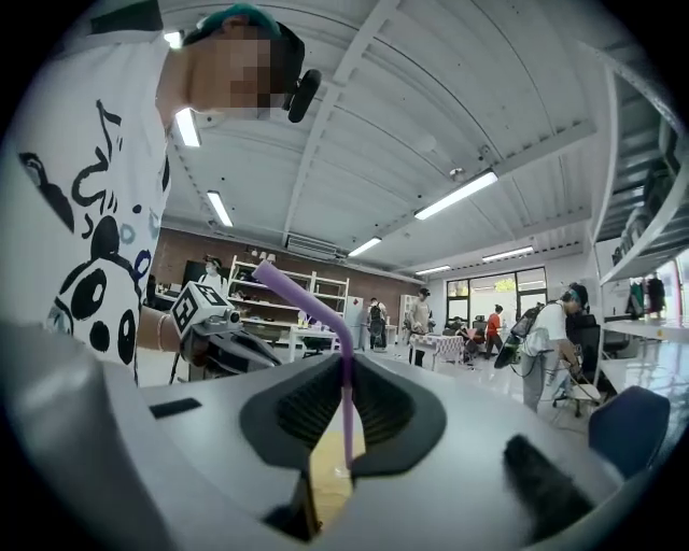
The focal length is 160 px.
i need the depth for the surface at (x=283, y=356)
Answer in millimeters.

Around 3150 mm.

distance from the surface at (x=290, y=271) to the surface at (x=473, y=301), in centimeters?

About 610.0 cm apart.

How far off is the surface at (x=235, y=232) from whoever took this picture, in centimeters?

Close to 423.0 cm.

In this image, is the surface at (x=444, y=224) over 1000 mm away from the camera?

Yes

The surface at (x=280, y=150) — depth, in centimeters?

Close to 175.3 cm.

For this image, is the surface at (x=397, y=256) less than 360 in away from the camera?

Yes

